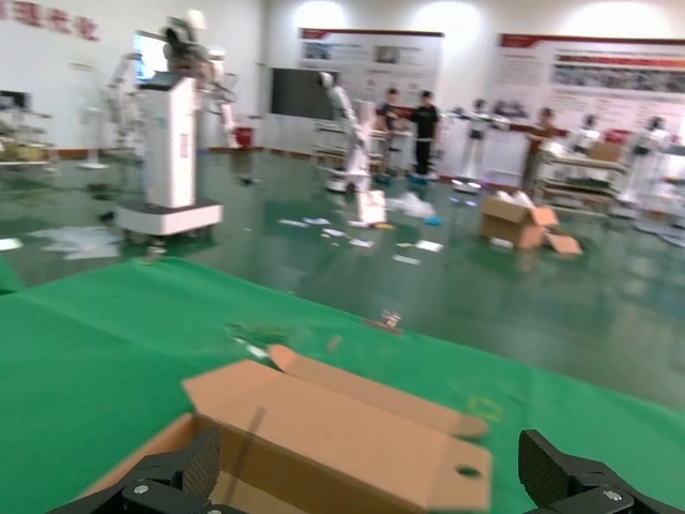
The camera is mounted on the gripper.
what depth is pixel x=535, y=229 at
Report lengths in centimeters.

about 386.8 cm

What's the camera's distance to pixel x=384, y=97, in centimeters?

about 605.2 cm

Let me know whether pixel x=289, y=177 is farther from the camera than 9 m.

nope

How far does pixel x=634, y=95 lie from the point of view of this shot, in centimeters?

about 510.6 cm

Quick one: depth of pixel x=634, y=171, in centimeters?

about 487.0 cm

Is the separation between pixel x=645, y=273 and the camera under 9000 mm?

yep

